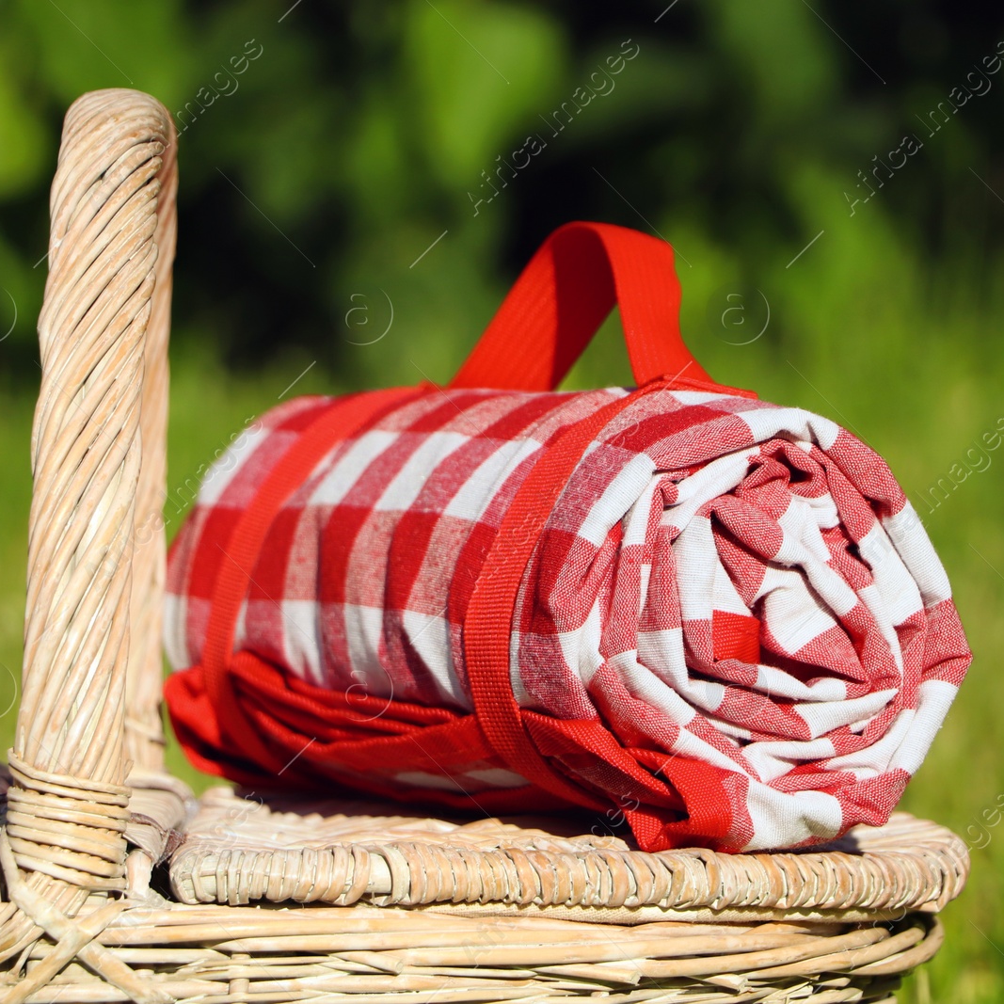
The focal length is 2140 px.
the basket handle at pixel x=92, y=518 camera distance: 71.1 cm
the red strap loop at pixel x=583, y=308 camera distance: 91.6 cm
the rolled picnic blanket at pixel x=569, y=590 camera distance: 73.7 cm
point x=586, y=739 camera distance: 74.2 cm
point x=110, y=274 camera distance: 73.1 cm
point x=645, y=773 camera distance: 74.5 cm
